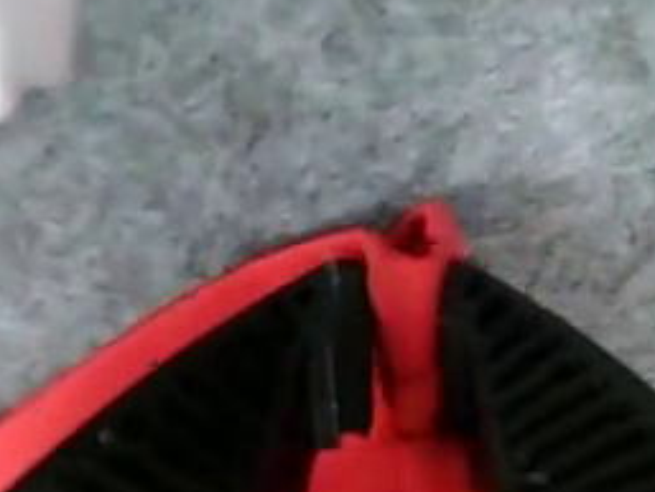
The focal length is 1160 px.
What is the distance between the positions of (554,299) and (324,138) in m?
0.032

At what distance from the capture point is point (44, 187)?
0.122 meters

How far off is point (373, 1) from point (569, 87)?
22 mm

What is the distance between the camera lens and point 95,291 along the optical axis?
5.08 inches

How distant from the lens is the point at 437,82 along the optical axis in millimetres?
115

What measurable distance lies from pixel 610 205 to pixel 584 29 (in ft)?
0.068

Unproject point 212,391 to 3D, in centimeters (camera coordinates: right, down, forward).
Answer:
(-1.0, 1.3, 10.8)

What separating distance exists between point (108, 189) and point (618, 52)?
5.4 centimetres

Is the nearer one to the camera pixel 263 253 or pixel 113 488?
pixel 113 488

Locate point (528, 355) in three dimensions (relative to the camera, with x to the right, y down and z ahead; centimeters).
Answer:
(1.9, 1.0, 11.0)

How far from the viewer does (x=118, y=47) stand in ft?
0.373

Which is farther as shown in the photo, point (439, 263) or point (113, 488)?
point (439, 263)

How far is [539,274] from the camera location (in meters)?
0.127

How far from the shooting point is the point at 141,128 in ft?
0.389

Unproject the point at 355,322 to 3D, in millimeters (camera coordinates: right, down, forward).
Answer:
(3, 8, 120)

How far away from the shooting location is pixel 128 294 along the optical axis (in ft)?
0.424

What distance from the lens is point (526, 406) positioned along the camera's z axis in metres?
0.104

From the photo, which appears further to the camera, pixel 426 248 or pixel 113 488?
pixel 426 248

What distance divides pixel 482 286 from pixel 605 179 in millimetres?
17

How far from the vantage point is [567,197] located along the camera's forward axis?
0.122 metres
